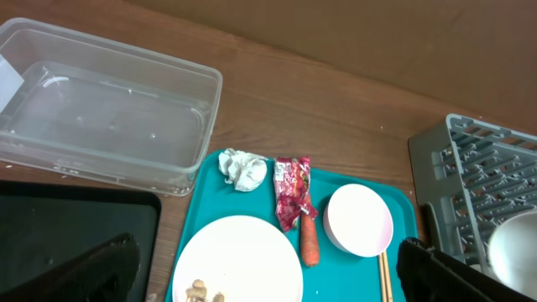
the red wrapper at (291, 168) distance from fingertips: 38.6 cm
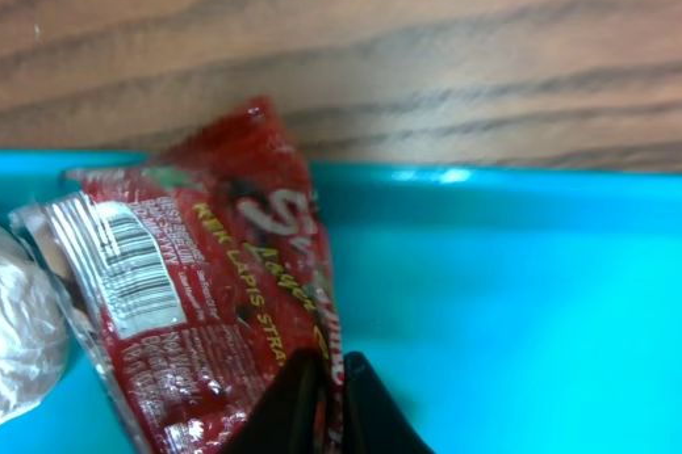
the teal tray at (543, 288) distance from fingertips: 6.4 cm
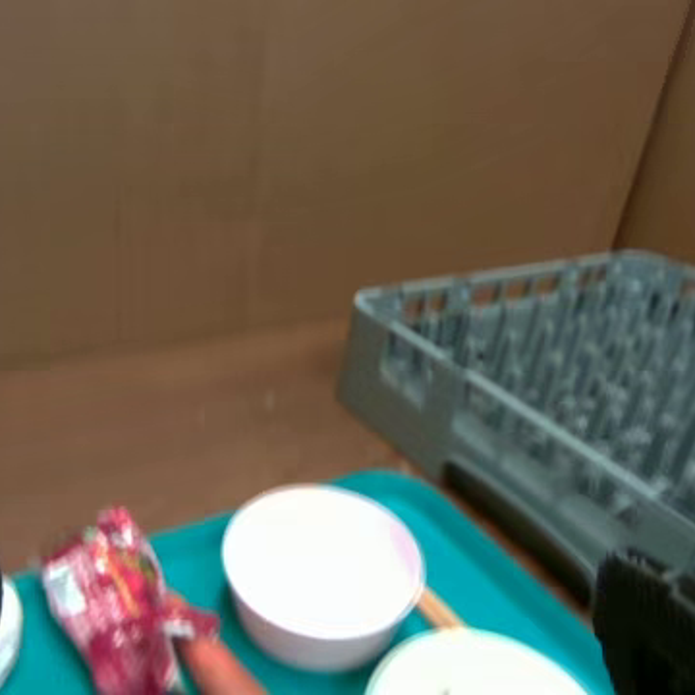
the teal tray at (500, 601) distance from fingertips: 37.5 cm
